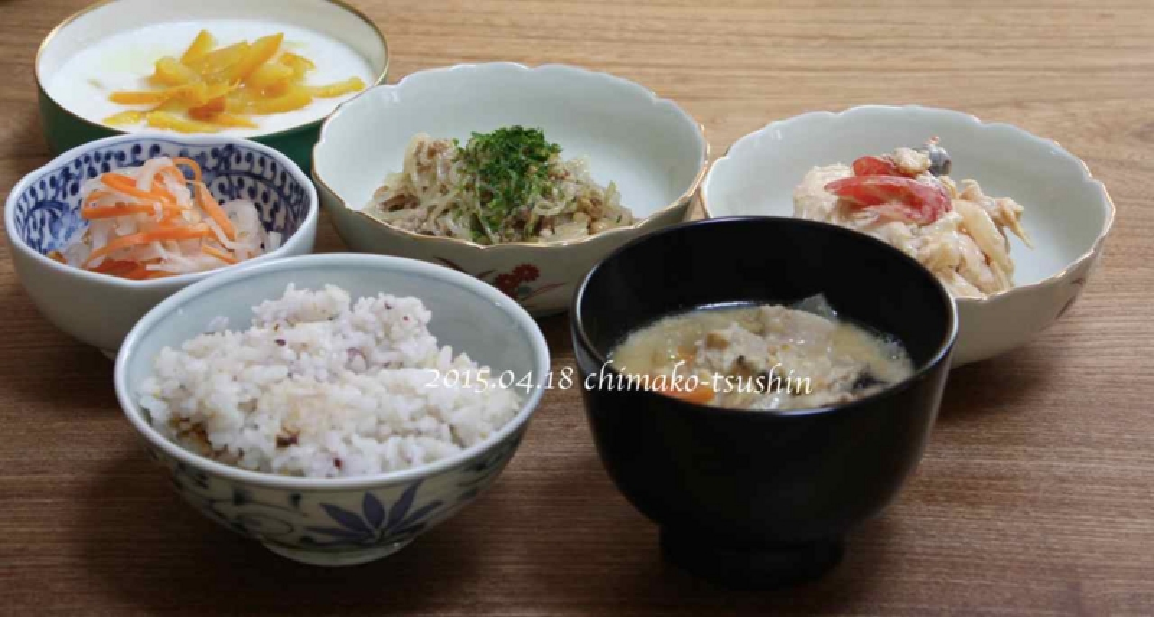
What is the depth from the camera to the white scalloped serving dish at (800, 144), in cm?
91.9
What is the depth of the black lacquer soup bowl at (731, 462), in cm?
72.3
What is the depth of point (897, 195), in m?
0.85
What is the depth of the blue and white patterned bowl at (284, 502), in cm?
73.9
